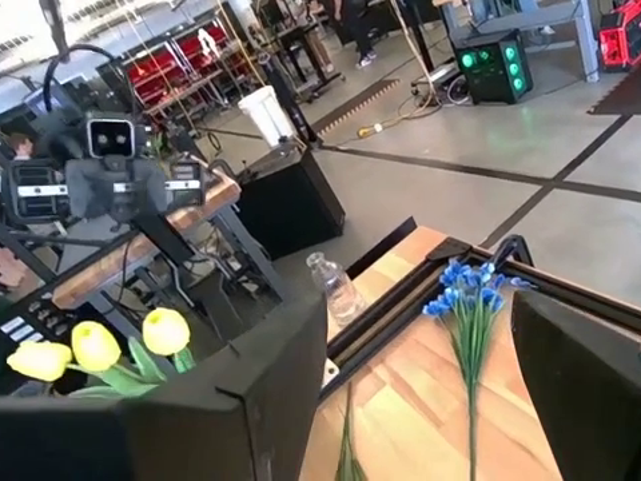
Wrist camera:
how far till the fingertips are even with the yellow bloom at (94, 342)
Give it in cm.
Moving straight along its axis, the tool tip reaches the level of the yellow bloom at (94, 342) after 22.6 centimeters.
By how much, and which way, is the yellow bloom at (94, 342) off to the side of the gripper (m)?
The lateral move that lines the hand up with the yellow bloom at (94, 342) is 0.261 meters left.
